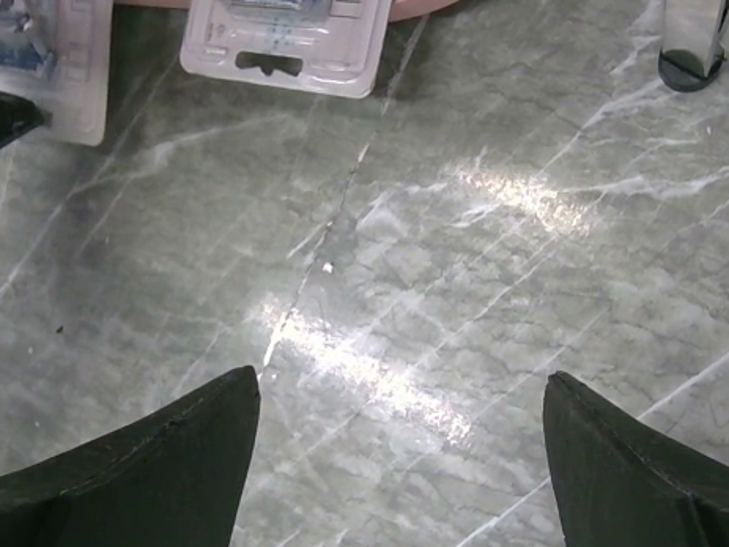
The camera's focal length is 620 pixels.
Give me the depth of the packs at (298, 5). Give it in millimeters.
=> 273 mm
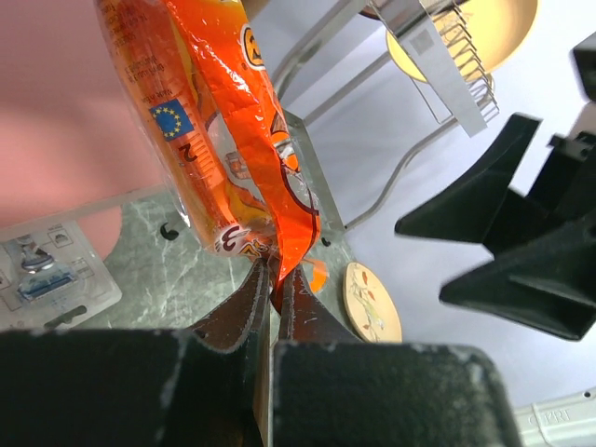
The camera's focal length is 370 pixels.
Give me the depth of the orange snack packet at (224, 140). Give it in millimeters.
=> 119 mm
